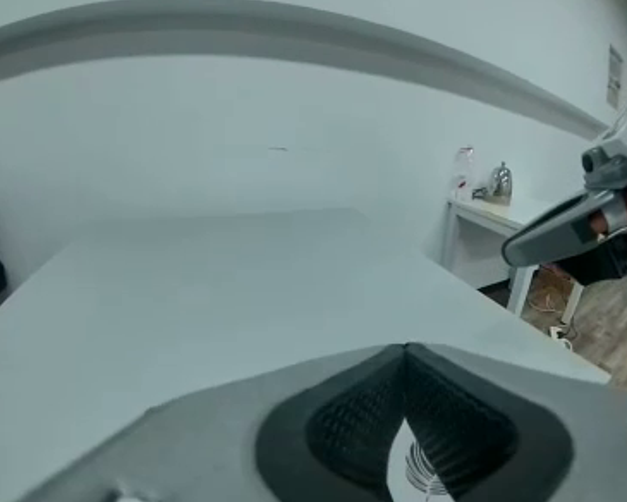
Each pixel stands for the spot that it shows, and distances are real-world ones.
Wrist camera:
The spot at pixel (255, 224) lies at a distance from the spot at pixel (213, 90) of about 55.2 centimeters.
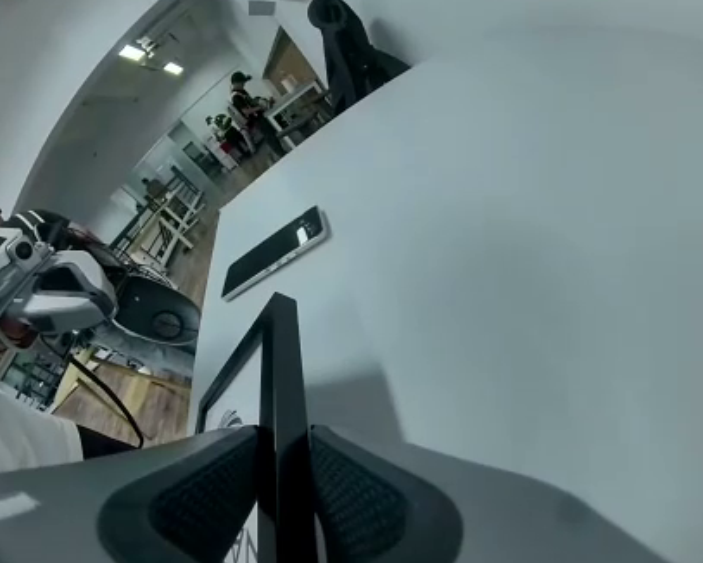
The spot at pixel (379, 399) lies at a distance from the spot at pixel (432, 88) of about 61.0 centimeters.
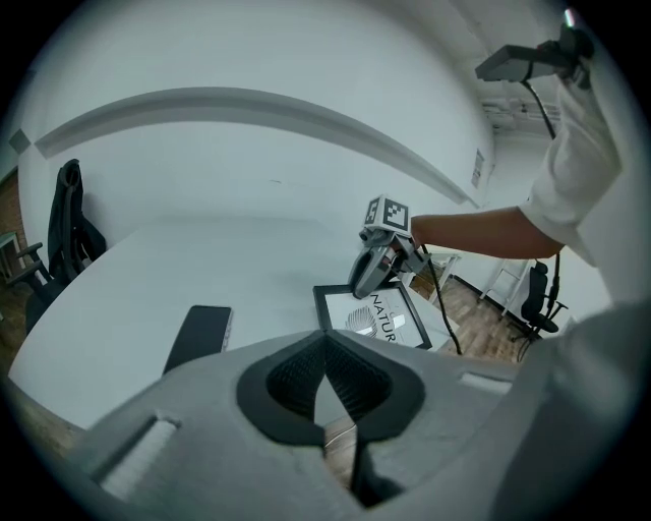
The spot at pixel (238, 286) lies at a distance from the spot at pixel (244, 264) of about 10.8 centimeters.
